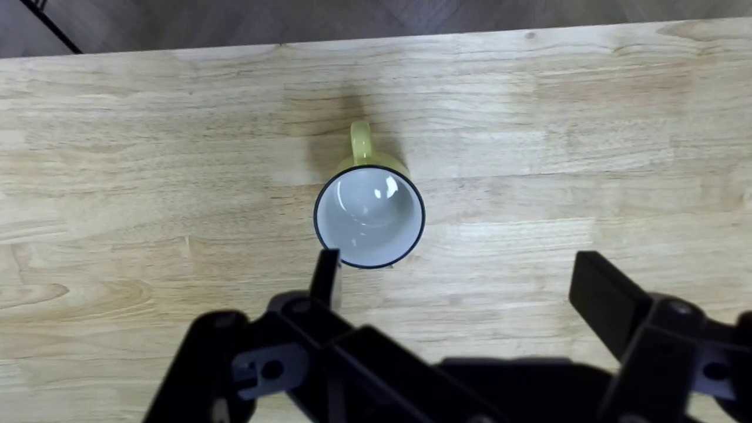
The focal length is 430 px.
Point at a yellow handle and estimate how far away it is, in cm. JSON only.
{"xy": [359, 128], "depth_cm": 36.5}
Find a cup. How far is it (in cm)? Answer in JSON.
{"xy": [369, 210], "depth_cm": 45.1}
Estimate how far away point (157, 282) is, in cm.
48.7
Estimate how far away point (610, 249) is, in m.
0.475
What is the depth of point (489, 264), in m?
0.481
